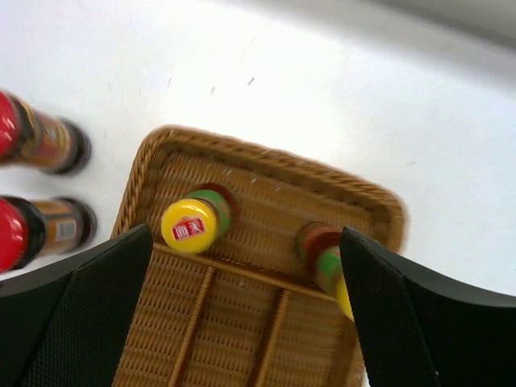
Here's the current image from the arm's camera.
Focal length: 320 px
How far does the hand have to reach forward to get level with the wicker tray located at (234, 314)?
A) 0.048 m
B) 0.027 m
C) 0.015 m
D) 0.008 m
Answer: A
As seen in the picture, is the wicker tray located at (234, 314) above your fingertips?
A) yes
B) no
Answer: B
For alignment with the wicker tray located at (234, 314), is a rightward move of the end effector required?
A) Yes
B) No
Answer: B
